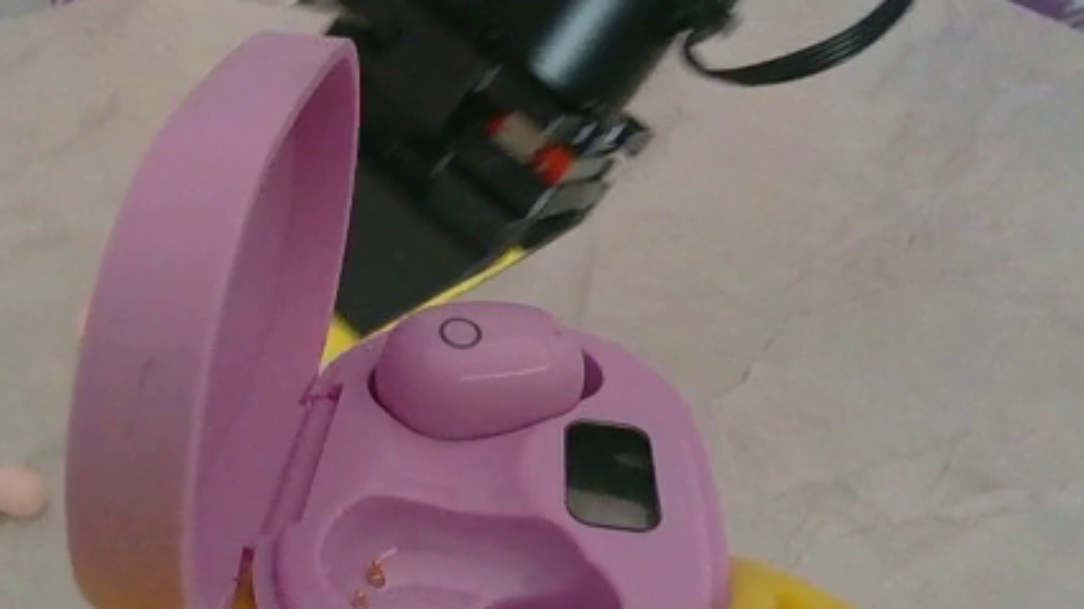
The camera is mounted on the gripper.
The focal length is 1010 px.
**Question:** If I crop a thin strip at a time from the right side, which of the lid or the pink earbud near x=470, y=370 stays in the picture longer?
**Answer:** The lid

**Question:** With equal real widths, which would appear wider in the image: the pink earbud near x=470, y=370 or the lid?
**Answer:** The lid

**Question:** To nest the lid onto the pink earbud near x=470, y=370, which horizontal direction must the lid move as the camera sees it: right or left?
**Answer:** Right

